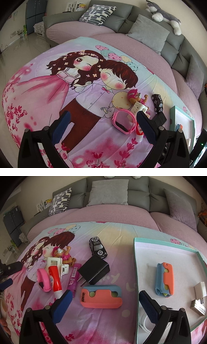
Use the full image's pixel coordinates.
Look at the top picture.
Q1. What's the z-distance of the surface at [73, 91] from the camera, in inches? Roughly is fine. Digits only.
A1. 8

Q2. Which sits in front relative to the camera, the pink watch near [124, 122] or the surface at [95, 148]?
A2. surface at [95, 148]

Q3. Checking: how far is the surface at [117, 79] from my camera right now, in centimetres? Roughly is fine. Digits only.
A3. 25

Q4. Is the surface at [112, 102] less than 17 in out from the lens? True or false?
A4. True

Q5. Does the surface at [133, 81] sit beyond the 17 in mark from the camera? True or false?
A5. False

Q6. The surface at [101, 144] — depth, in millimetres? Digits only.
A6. 142

